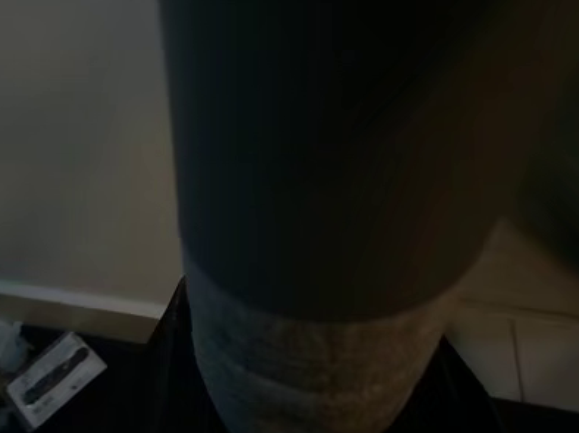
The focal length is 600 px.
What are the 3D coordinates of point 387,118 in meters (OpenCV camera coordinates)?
(0.008, -0.008, 0.047)

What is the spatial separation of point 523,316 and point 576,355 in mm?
85

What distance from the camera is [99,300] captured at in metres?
0.77

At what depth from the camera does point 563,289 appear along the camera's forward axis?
91.8 cm

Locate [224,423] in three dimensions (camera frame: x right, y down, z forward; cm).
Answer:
(-0.7, 2.2, 6.4)

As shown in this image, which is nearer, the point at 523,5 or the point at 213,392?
the point at 523,5

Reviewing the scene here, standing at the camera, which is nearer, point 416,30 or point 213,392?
point 416,30

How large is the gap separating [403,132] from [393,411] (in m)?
0.03

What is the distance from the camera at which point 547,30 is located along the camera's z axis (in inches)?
1.81

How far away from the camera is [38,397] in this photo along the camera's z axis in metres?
0.74

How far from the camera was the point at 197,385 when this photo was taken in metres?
0.07

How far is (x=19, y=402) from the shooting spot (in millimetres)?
739

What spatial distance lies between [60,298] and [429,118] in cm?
79.7

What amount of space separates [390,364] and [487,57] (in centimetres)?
3.0

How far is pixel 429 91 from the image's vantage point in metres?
0.05

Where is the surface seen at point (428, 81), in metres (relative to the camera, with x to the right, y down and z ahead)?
(0.010, -0.010, 0.046)

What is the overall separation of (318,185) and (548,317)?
3.051 ft

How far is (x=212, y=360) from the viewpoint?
0.06 meters

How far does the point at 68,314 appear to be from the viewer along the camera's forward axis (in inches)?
31.14
